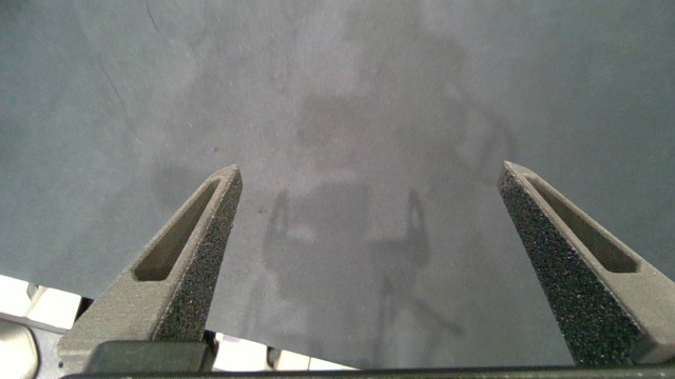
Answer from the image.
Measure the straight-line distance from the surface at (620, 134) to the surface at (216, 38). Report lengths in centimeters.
33.4
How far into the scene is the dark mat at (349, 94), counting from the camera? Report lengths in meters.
0.268
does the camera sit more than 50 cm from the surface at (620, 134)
Nope.
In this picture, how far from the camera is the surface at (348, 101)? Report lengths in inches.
10.6
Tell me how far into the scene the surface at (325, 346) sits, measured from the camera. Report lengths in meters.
0.277
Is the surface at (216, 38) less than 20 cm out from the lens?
Nope.
